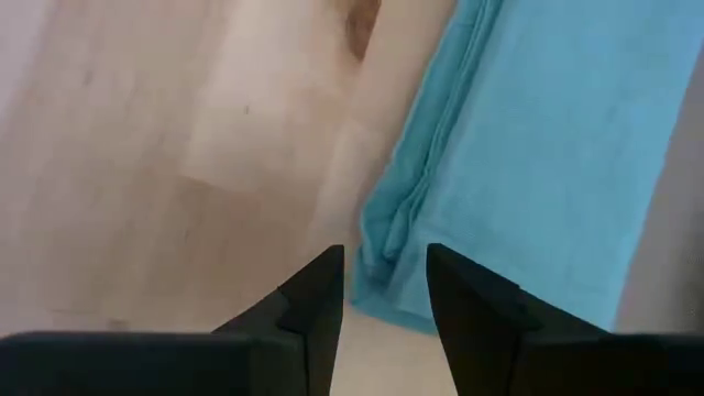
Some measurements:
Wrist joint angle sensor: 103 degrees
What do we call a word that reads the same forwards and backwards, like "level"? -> A word like that is called a palindrome.
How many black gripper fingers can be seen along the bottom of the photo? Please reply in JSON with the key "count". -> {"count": 2}
Distance from the end of the fingers to the napkin at <528, 165>, please. Give it in cm. Answer in a sentence. -> The straight-line distance between the gripper tips and the napkin at <528, 165> is 7.7 cm.
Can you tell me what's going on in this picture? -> A black two-fingered gripper is positioned over the end of a folded blue cloth lying on a light wooden surface.
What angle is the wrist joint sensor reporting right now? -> 103 degrees
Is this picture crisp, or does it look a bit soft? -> It looks rather soft and blurry, especially in the wood grain.
